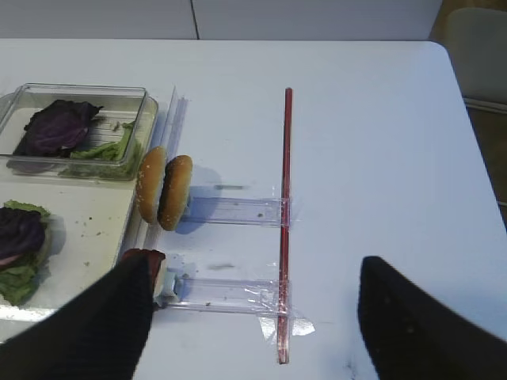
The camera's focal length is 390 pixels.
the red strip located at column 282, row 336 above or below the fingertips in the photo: below
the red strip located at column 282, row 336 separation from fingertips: 33.0 cm
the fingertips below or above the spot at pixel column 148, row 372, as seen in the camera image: above
